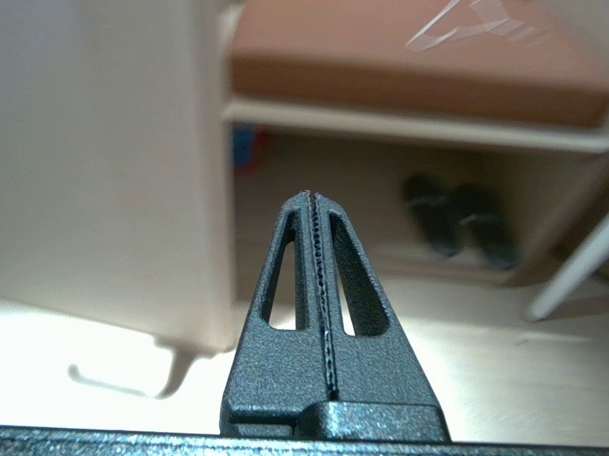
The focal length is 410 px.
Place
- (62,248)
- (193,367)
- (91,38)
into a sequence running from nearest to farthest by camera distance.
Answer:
(91,38) → (62,248) → (193,367)

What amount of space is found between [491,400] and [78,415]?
830 mm

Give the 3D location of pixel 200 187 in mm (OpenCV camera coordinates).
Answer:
(-134, -52, 516)

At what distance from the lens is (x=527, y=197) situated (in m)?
1.00

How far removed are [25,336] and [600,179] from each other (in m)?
1.20

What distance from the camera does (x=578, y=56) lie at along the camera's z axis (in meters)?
0.79

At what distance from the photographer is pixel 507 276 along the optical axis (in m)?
1.04

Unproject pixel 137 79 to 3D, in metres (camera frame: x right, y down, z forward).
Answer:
(-0.176, -0.156, 0.417)

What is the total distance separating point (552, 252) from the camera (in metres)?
1.08

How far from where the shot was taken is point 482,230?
105.7cm

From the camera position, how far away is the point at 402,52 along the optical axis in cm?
74.0

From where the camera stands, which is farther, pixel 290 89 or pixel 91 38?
pixel 290 89

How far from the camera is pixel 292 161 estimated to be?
1183 mm

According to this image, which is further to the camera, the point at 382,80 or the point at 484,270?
the point at 484,270

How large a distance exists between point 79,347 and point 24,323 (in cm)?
14.3

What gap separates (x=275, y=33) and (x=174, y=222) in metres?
0.41

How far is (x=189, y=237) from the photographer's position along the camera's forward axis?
1.934 ft

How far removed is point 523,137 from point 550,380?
0.53m

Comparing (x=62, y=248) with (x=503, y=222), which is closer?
(x=62, y=248)

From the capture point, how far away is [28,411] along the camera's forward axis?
2.433ft

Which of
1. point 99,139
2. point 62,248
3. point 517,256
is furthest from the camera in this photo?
point 517,256

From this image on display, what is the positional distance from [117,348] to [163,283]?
264 mm

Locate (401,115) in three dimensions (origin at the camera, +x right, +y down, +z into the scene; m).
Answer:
(0.174, -0.205, 0.763)
